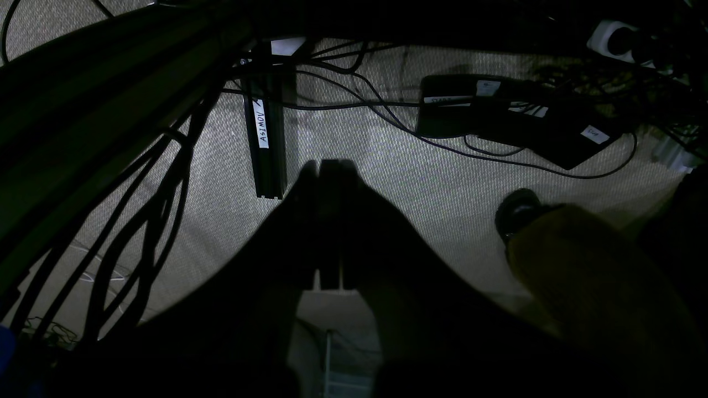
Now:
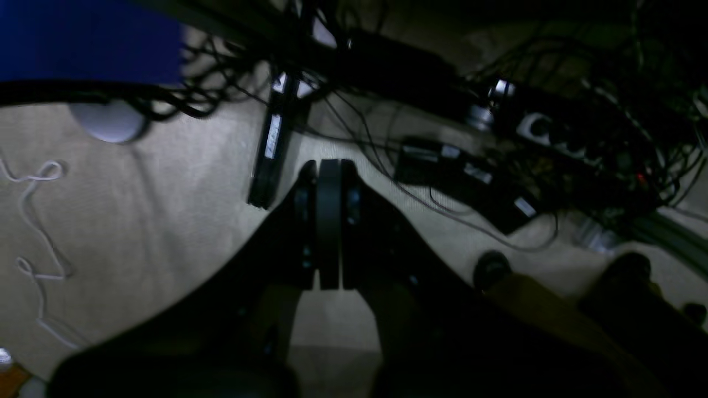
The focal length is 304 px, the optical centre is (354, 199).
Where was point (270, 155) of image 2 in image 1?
[264, 144]
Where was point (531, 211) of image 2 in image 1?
[603, 138]
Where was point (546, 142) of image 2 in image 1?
[629, 60]
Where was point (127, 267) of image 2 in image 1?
[173, 262]
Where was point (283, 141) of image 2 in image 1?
[274, 122]
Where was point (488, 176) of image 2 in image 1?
[542, 109]
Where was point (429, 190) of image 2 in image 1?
[464, 137]
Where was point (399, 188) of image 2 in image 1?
[425, 142]
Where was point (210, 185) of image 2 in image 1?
[215, 180]
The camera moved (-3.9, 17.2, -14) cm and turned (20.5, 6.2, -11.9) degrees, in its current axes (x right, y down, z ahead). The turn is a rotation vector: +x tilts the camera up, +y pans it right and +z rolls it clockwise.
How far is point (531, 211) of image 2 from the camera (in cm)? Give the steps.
Match in image 1: (603, 138)
Lens distortion: small
Corrected for the turn = (603, 138) rotated by (-20.5, -6.2, 11.9) degrees = (553, 295)
Parallax in y = 295 − 211 = 84 px
Pixels from centre = 295 − 199 = 96 px
Depth = (focal length × move down − pixels from centre × move ahead) / parallax = (304 × 17.2 − 96 × (-14)) / 84 = (5228.8 − (-1344)) / 84 = 6572.8 / 84 = 78.2 cm
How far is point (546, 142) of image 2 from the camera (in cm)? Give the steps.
Match in image 1: (629, 60)
Lens distortion: small
Corrected for the turn = (629, 60) rotated by (-20.5, -6.2, 11.9) degrees = (570, 230)
Parallax in y = 230 − 142 = 88 px
Pixels from centre = 230 − 199 = 31 px
Depth = (focal length × move down − pixels from centre × move ahead) / parallax = (304 × 17.2 − 31 × (-14)) / 88 = (5228.8 − (-434)) / 88 = 5662.8 / 88 = 64.4 cm
